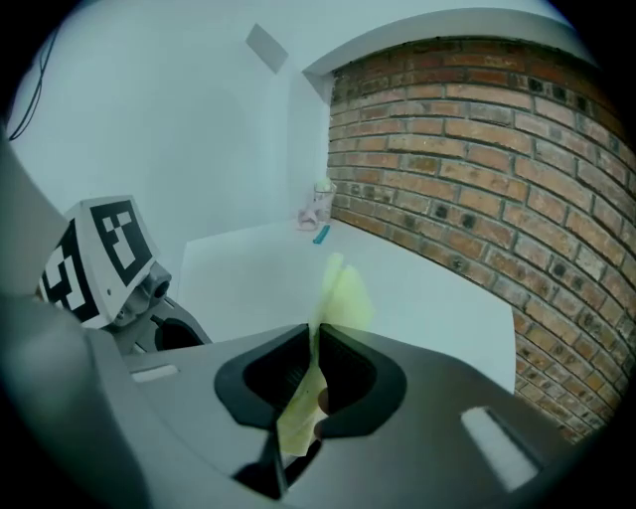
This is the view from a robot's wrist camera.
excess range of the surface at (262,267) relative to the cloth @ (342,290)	21.1 centimetres.
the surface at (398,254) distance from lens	42.1 centimetres.
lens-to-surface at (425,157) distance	32.8 centimetres.
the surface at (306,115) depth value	49.7 centimetres.
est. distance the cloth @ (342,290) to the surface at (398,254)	38.0 centimetres.
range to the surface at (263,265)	33.5 centimetres.
